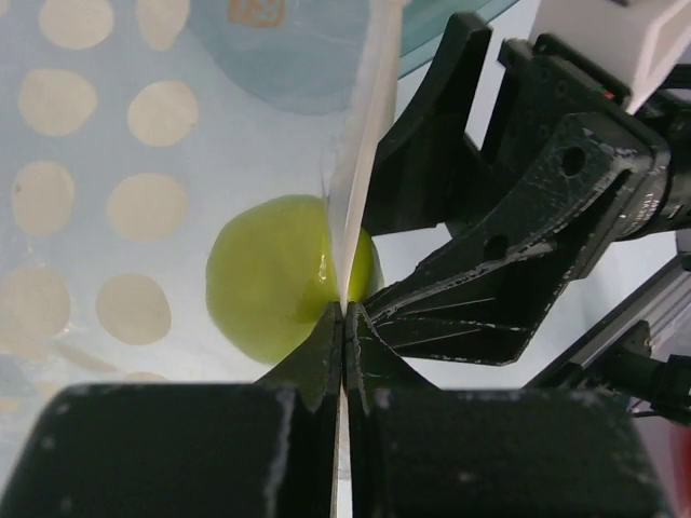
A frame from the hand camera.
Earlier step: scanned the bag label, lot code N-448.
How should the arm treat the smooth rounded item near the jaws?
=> Use a light grip and go slowly so it doesn't get squashed or roll away.
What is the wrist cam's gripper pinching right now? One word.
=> Plastic
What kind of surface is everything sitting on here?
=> A plain white tabletop
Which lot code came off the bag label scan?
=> Lot code N-448
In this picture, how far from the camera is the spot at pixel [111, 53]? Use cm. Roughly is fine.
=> Around 28 cm.
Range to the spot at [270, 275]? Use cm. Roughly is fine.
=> Around 17 cm.
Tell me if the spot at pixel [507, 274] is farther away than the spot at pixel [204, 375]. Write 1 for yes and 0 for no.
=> 0
